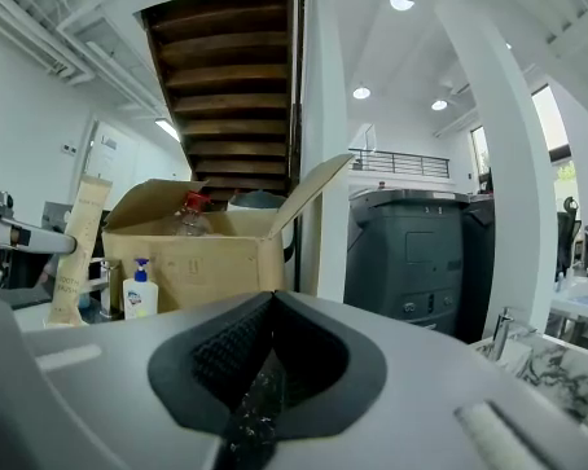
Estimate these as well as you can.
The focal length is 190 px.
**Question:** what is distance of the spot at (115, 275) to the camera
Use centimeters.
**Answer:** 42.8cm

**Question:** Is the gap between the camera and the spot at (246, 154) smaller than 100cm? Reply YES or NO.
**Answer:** NO

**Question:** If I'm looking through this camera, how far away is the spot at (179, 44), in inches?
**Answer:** 39.4in

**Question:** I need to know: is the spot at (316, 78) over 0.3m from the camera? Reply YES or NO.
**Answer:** YES

